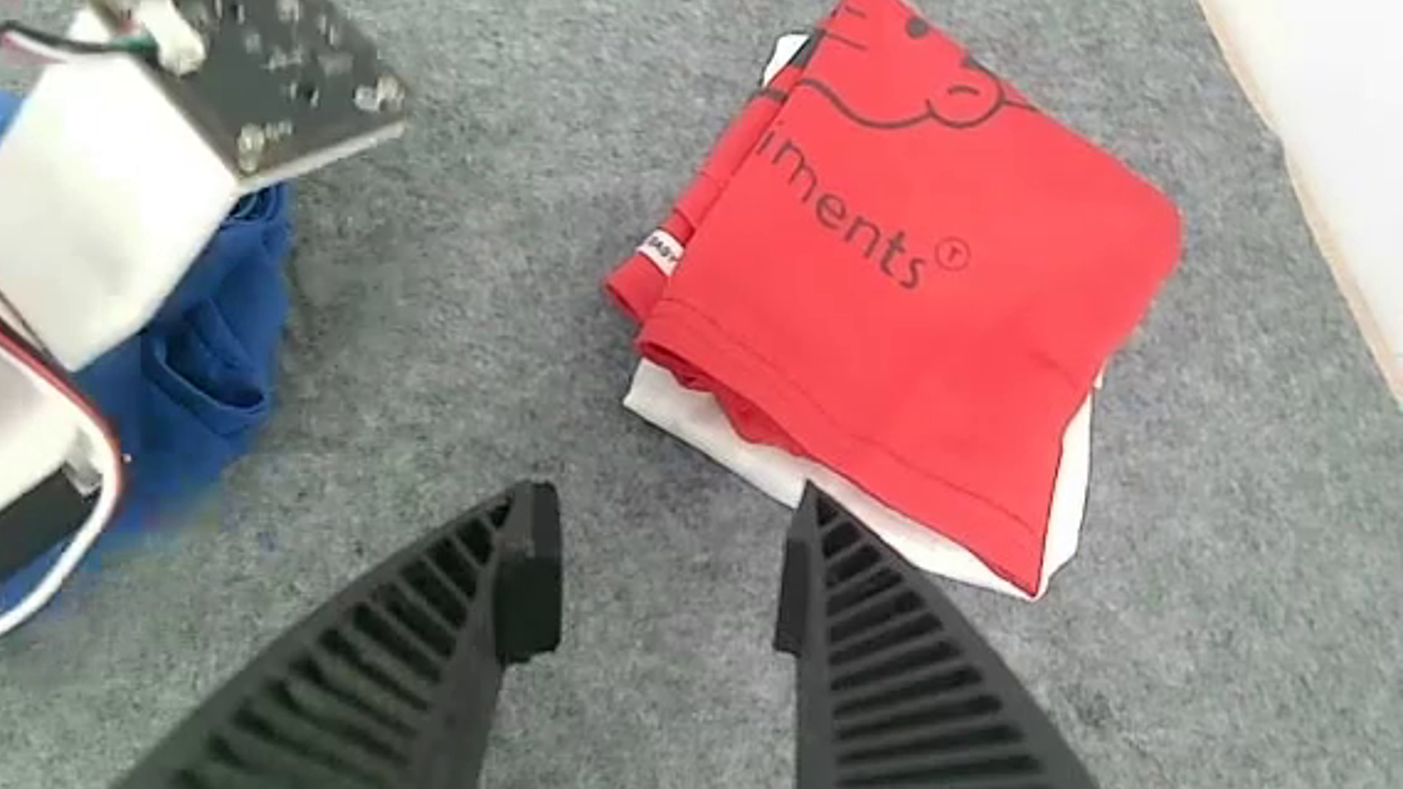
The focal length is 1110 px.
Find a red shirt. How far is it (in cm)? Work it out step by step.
Location: (911, 272)
Edges: (706, 161), (1090, 438)
Apparent span = √((1090 − 706)² + (438 − 161)²) = 473 px
Physical span ≈ 16.9 cm
Depth = focal length × physical span / apparent span = 1110 × 16.9 / 473 = 39.7 cm
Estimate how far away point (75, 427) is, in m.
0.17
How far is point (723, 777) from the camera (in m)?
0.32
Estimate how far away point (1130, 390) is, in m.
0.41
